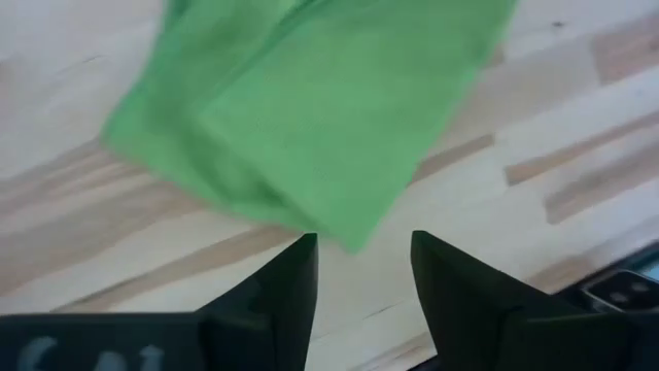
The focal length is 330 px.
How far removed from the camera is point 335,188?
0.697 ft

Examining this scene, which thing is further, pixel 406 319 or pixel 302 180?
pixel 406 319

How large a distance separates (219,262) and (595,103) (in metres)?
0.302

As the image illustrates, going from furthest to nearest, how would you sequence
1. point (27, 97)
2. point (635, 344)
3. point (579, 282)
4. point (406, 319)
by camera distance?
point (579, 282)
point (406, 319)
point (27, 97)
point (635, 344)

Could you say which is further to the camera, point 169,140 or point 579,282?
point 579,282

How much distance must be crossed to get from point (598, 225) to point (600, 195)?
2.5 cm

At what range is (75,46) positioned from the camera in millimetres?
181

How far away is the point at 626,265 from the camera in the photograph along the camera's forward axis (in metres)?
0.276

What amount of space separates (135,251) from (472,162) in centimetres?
22.9

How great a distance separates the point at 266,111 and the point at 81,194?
0.115 m

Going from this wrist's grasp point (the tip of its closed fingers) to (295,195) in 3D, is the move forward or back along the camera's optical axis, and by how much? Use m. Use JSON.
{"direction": "forward", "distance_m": 0.094}

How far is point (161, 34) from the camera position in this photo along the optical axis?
18.9 cm

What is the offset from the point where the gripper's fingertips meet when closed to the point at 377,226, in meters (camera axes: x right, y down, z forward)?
(0.021, 0.006, 0.119)

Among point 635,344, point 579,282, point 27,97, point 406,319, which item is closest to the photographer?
point 635,344

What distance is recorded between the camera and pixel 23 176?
18.2cm

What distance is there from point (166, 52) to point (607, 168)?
32.9 centimetres

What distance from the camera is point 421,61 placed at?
0.223m

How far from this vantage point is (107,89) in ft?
0.612

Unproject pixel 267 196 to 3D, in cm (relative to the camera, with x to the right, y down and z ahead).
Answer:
(-4.0, 0.5, 20.7)

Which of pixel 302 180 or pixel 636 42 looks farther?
pixel 636 42

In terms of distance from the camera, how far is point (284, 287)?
0.069 metres

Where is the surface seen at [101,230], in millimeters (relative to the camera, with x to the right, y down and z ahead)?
(-135, 24, 193)

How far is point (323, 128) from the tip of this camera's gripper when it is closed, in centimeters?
11.3

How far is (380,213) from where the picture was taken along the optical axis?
8.93 inches

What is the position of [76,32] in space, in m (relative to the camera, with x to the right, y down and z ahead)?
(-0.140, -0.086, 0.181)

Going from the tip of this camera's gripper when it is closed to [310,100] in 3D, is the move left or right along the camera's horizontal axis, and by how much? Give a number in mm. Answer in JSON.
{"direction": "left", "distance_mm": 24}
